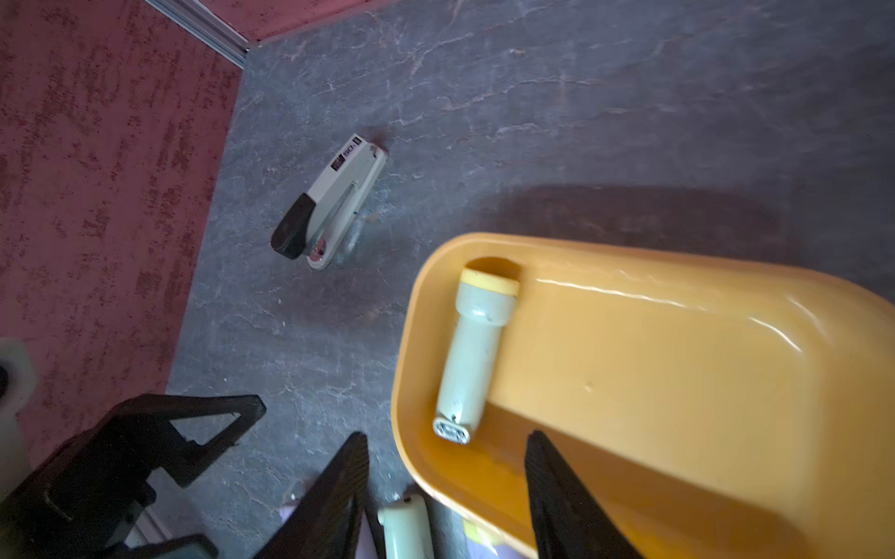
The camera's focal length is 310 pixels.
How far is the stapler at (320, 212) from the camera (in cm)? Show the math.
True span: about 14.0 cm
Opposite edges: (295, 258), (363, 138)
Span in the image = sqrt((363 - 295)^2 + (258 - 138)^2) = 138 px
Depth = focal length * true span / span in the image = 310 * 14.0 / 138 = 31.4 cm
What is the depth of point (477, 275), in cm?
22.5
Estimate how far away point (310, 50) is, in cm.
45.4
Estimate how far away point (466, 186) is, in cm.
29.9
